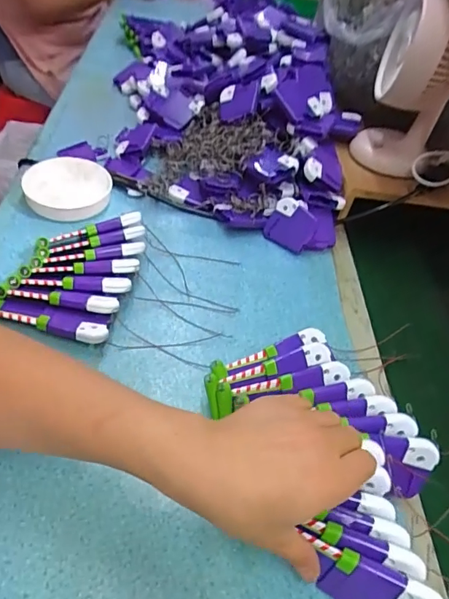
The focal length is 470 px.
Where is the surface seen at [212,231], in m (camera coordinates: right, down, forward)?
(-0.019, -0.084, 0.608)

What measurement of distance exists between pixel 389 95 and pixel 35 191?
1.441 feet

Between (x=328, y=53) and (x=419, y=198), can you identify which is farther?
(x=328, y=53)

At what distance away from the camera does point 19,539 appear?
301 millimetres

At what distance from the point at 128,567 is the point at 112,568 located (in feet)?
0.04

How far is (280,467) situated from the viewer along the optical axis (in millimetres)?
258

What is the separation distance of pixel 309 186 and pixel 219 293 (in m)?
0.20

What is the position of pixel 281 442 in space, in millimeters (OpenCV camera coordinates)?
(32, 84, 272)

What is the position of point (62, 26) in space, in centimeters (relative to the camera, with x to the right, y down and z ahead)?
(-46.4, -76.2, 135.9)

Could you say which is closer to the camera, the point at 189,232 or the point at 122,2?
the point at 189,232

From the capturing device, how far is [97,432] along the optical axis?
26.0cm

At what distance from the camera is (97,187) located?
0.60 meters

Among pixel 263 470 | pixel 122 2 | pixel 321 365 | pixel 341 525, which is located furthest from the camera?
pixel 122 2

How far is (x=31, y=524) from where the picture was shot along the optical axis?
0.31 meters

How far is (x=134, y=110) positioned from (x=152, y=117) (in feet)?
0.30

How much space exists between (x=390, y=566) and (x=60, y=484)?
237 mm

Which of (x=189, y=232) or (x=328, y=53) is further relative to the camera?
(x=328, y=53)

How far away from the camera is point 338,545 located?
304 mm

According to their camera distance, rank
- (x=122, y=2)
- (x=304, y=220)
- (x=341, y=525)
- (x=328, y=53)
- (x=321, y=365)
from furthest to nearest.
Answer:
(x=122, y=2)
(x=328, y=53)
(x=304, y=220)
(x=321, y=365)
(x=341, y=525)

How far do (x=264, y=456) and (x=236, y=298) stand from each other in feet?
0.90

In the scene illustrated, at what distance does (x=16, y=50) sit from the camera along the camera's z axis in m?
1.34

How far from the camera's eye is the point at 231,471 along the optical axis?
24.7 centimetres

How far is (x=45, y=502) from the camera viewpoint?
323 mm
